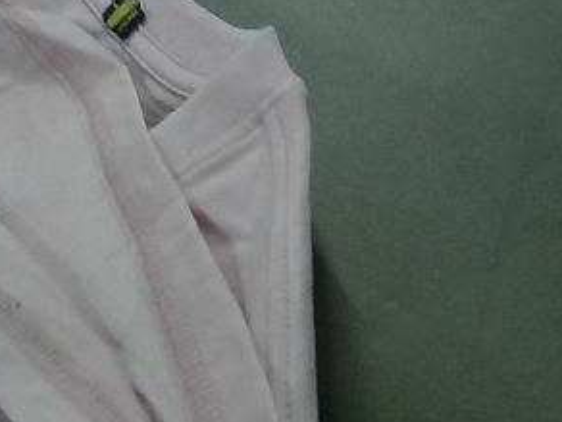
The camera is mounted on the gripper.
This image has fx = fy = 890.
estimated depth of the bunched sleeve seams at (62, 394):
232 millimeters
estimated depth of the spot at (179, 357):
231 millimeters
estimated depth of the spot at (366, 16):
263 millimeters
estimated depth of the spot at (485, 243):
240 millimeters
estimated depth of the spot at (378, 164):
249 millimeters
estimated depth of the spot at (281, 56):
259 millimeters
